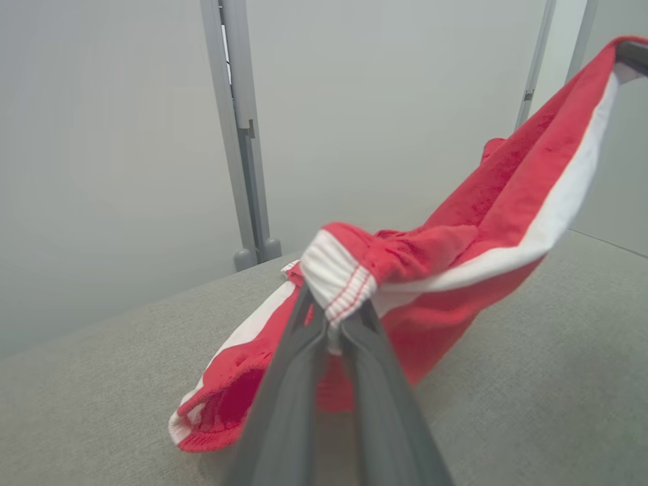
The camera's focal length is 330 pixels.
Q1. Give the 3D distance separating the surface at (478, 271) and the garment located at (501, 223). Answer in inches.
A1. 1.7

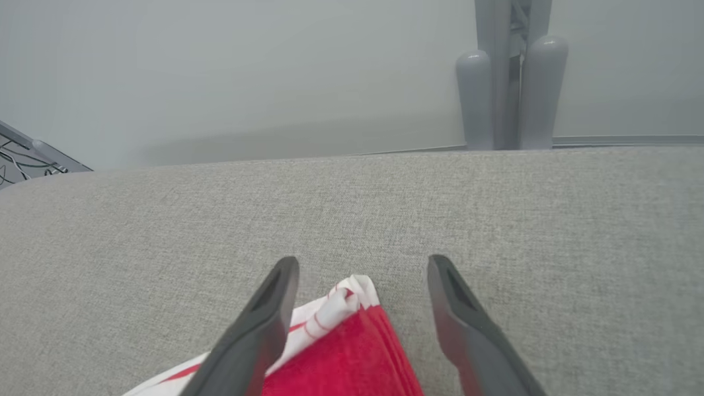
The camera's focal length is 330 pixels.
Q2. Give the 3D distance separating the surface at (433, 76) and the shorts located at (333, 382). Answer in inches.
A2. 14.1

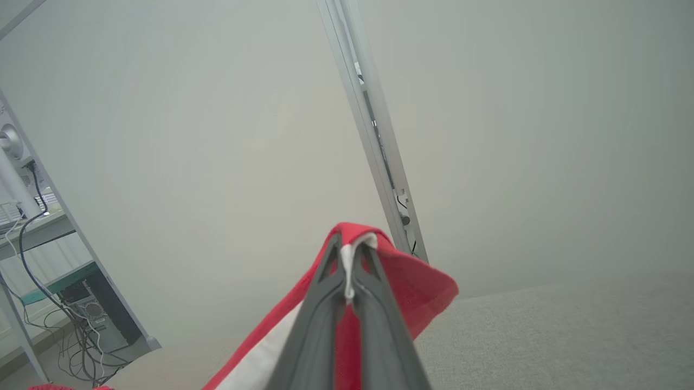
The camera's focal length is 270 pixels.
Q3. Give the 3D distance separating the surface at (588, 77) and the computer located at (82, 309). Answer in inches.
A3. 85.0

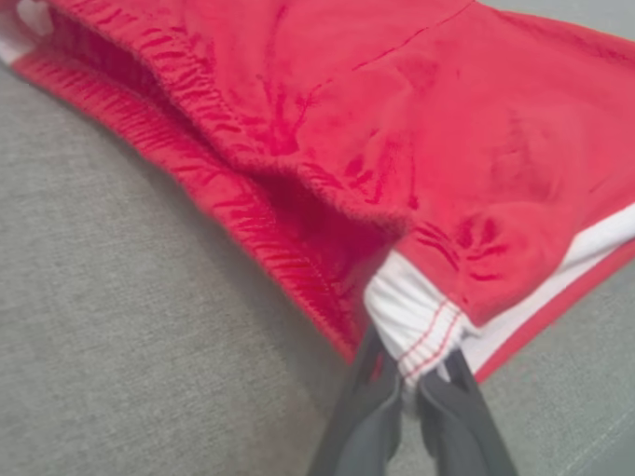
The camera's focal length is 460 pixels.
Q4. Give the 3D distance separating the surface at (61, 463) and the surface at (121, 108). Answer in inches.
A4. 4.3

